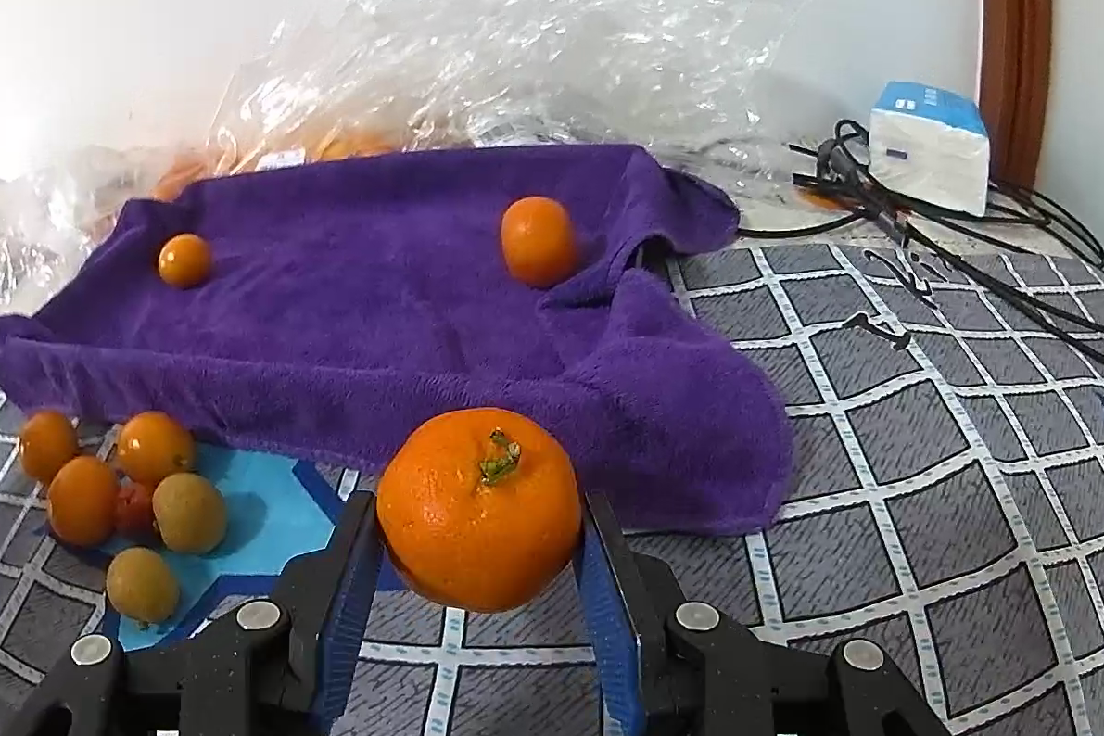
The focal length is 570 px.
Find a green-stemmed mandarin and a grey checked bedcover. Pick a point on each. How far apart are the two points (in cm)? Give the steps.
Green-stemmed mandarin: pixel (481, 508), depth ≈ 9.8 cm
Grey checked bedcover: pixel (884, 474), depth ≈ 14.6 cm
Gap across the image ≈ 12.9 cm
Depth gap = 14.6 − 9.8 = 4.8 cm
Straight-line distance = √(gap across the image² + depth gap²) = √(12.9² + 4.8²) = 13.8 cm
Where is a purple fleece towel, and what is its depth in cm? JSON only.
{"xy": [374, 307], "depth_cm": 26.6}
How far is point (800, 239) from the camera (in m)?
0.263
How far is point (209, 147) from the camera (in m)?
0.432
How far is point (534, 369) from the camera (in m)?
0.211
